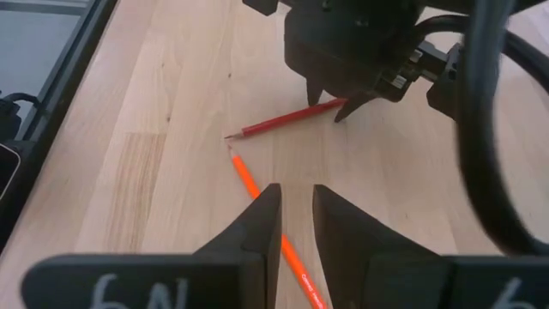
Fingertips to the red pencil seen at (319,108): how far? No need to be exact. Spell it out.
seventeen centimetres
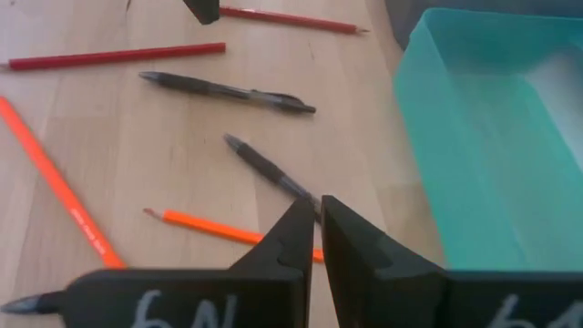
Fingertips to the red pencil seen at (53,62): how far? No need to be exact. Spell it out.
twenty-five centimetres
